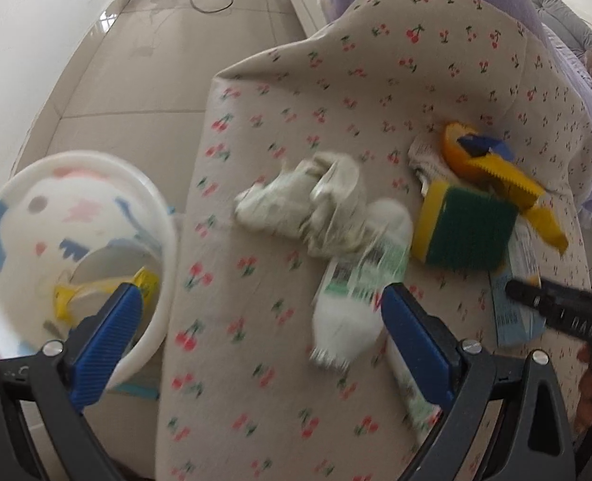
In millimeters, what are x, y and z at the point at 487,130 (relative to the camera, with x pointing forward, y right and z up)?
(251, 214, 110)

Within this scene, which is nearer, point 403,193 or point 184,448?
point 184,448

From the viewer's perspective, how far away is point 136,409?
1.205 ft

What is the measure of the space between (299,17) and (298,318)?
3.173ft

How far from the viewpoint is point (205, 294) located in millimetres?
164

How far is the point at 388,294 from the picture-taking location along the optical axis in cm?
10.8

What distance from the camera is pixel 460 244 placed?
0.19 m

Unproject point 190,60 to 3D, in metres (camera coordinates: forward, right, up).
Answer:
(0.660, -0.286, 0.498)

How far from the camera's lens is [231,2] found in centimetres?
83.7

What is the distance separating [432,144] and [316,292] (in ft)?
0.67

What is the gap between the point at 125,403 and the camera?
1.197 ft

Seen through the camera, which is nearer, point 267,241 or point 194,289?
point 194,289

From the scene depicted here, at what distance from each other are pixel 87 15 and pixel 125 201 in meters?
0.79

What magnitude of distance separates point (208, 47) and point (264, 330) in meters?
0.85

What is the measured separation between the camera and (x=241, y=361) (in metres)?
0.16

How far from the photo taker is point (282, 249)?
0.19m

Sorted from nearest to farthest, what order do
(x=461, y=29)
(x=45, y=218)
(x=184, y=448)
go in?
(x=184, y=448) → (x=461, y=29) → (x=45, y=218)

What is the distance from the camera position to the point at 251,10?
833mm

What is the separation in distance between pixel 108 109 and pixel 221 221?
614 millimetres

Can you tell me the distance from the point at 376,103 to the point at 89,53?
85.4 cm

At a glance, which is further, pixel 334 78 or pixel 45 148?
pixel 45 148

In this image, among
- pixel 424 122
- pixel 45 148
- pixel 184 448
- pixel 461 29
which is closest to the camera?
pixel 184 448

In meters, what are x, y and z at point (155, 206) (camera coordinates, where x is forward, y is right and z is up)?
(0.189, -0.100, 0.023)
